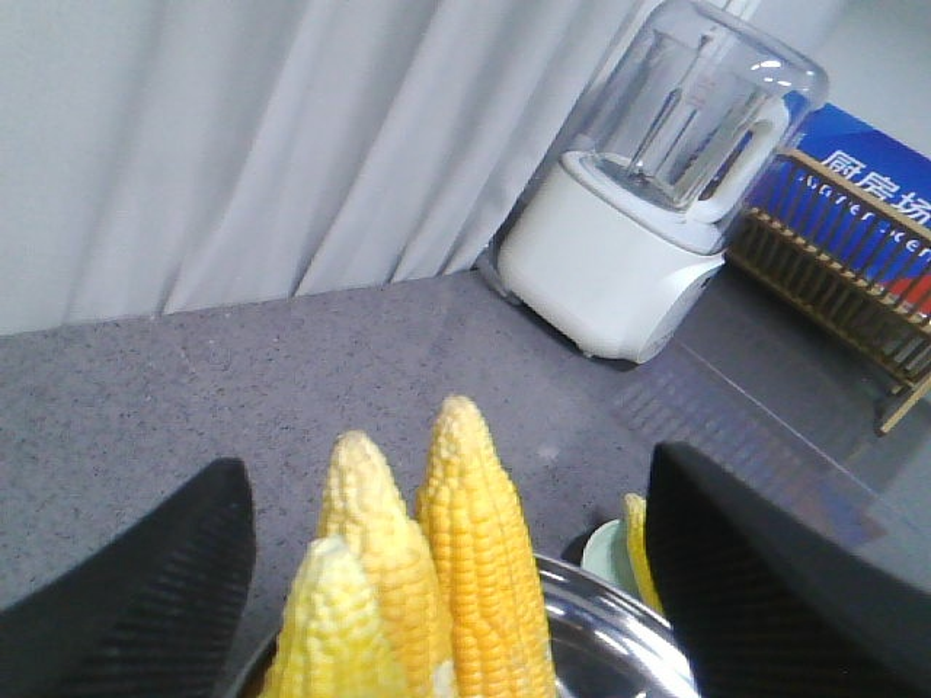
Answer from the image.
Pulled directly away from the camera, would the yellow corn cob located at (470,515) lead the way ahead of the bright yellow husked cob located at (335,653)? yes
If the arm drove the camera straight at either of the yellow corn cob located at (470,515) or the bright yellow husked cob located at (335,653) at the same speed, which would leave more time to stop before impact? the yellow corn cob
